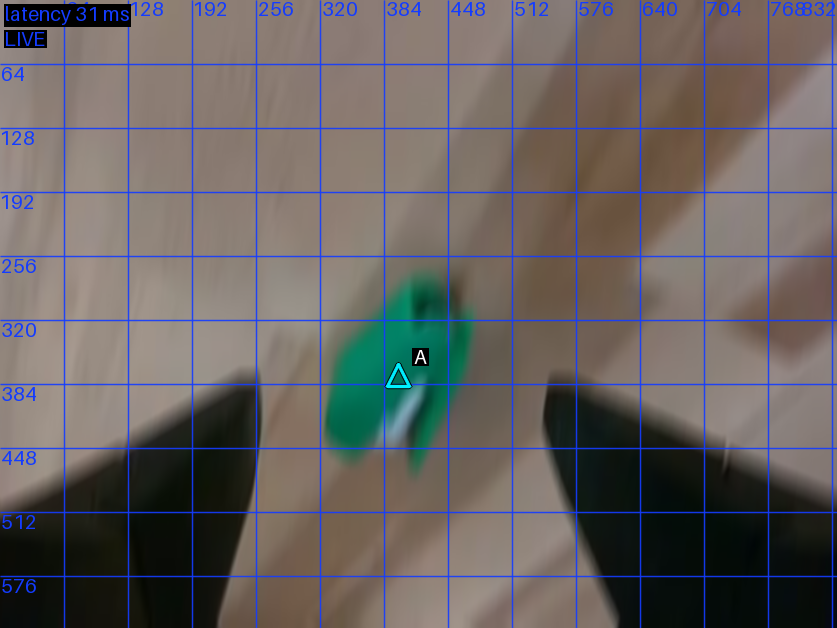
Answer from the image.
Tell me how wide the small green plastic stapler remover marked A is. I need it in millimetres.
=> About 27 mm.
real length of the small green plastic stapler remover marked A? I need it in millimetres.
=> About 41 mm.
